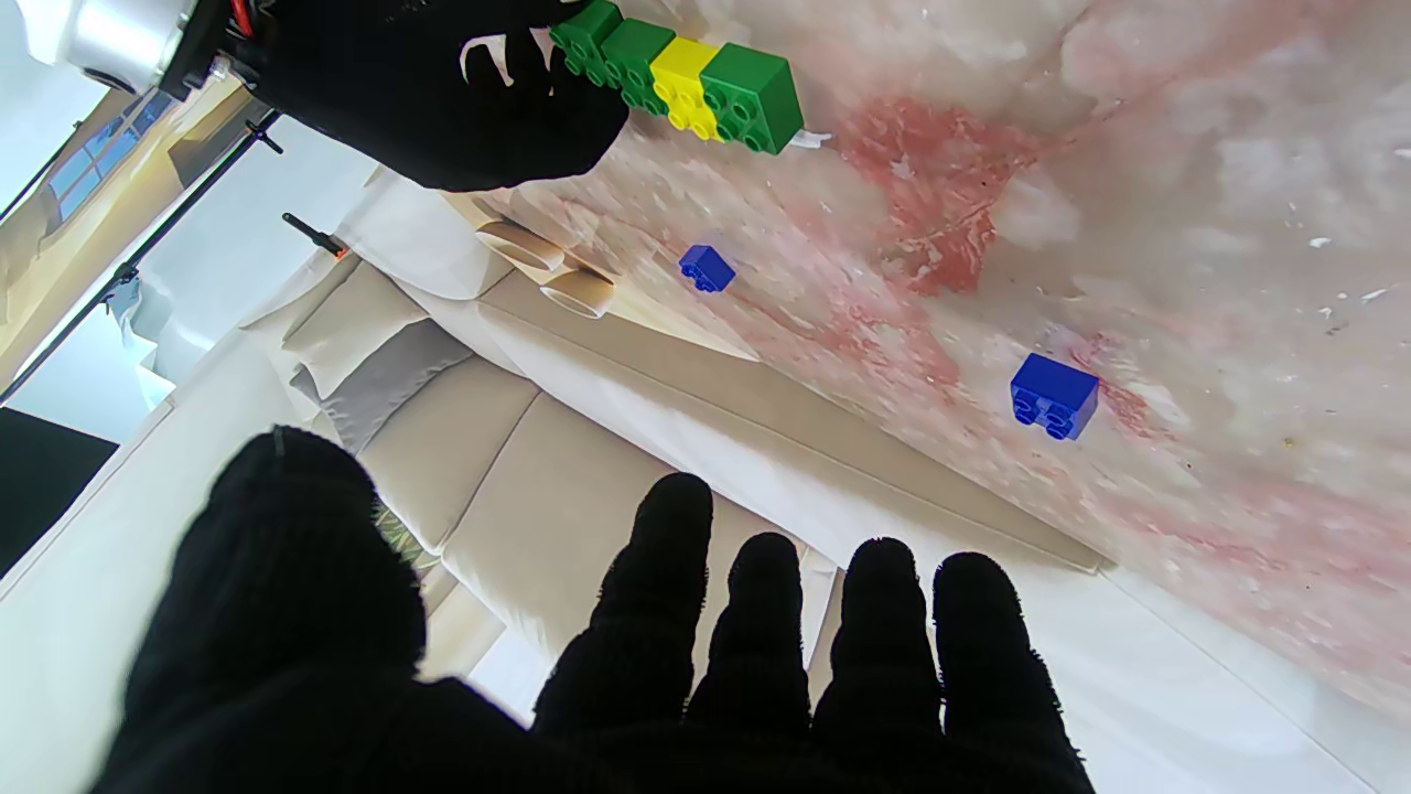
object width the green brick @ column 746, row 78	34 mm
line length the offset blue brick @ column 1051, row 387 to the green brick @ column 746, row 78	186 mm
